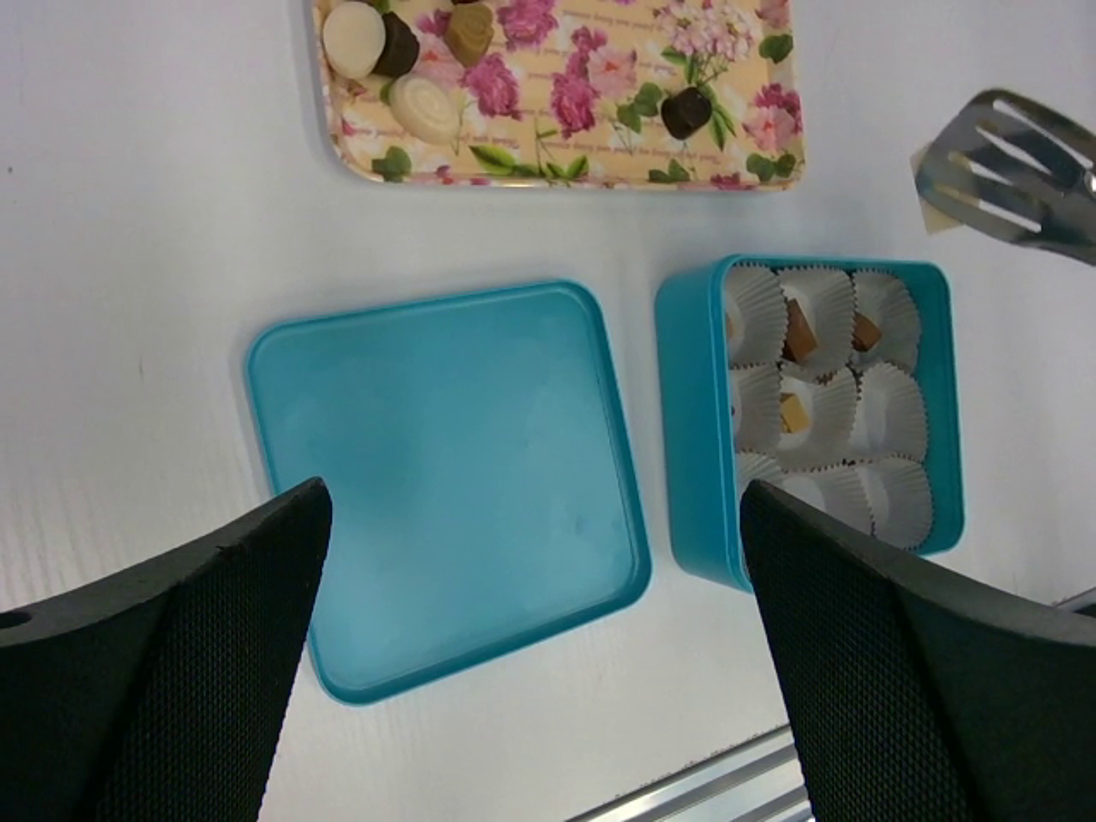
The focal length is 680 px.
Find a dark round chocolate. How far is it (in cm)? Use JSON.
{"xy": [687, 112], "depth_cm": 39.3}
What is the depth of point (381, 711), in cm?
33.0
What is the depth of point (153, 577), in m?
0.091
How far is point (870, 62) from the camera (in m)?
0.480
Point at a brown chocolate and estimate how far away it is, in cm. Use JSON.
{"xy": [800, 341], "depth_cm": 42.5}
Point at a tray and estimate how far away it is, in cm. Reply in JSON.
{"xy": [569, 86], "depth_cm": 37.7}
